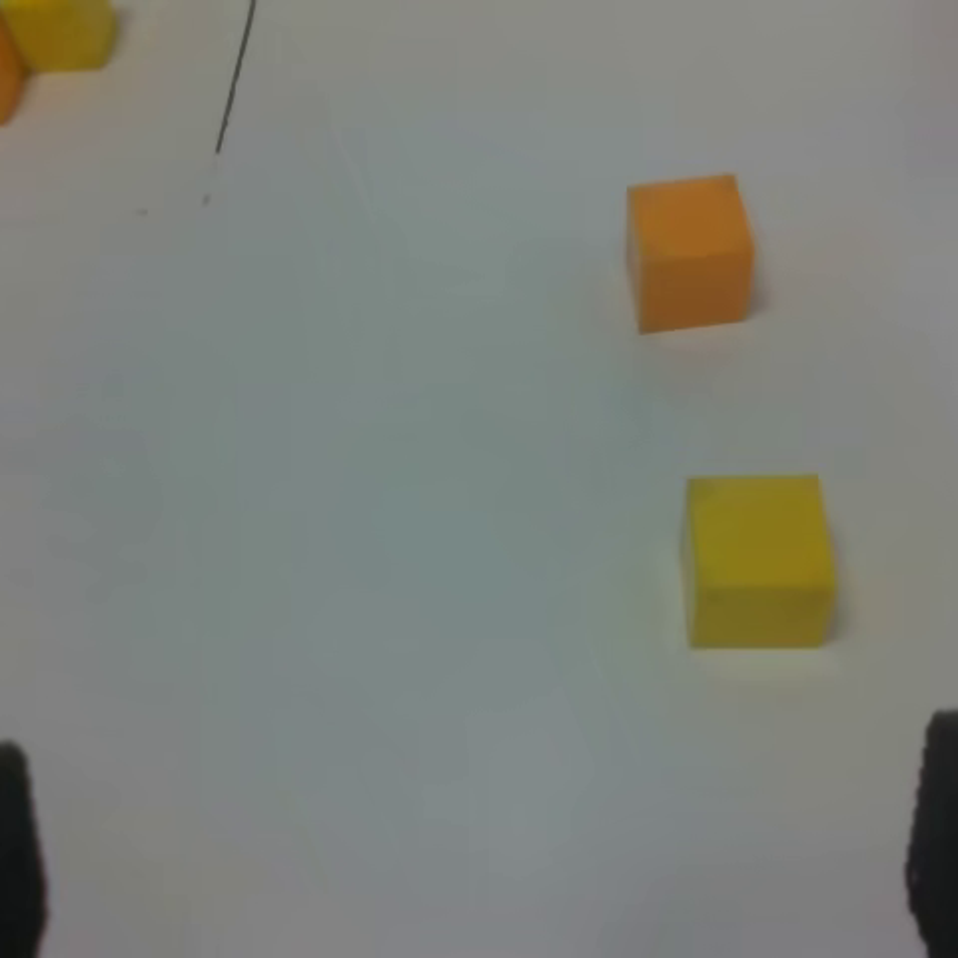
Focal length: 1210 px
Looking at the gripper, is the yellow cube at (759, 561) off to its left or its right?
I'm going with right.
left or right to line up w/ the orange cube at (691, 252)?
My answer: right.
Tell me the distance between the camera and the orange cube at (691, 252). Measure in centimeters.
About 41.9 cm from the camera.
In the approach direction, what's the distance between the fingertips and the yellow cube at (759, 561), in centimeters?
Around 20.4 cm forward.
